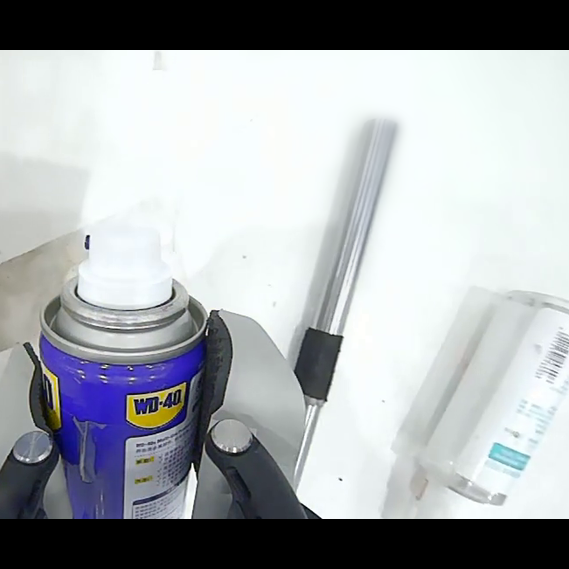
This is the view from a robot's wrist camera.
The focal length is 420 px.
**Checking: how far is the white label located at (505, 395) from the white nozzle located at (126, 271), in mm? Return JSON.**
{"result_mm": 187}

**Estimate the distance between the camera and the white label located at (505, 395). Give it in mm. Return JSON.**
{"result_mm": 206}

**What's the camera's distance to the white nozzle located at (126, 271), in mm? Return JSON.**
{"result_mm": 79}

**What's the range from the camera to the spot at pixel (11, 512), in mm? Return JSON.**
{"result_mm": 58}

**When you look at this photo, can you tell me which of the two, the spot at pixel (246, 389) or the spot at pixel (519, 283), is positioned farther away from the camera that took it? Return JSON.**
{"result": "spot at pixel (519, 283)"}

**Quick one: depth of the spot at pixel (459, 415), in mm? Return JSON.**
{"result_mm": 221}

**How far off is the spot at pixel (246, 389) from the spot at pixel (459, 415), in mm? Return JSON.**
{"result_mm": 167}

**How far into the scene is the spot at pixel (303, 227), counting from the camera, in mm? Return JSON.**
{"result_mm": 230}

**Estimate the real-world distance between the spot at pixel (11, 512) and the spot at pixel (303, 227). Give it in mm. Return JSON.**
{"result_mm": 192}

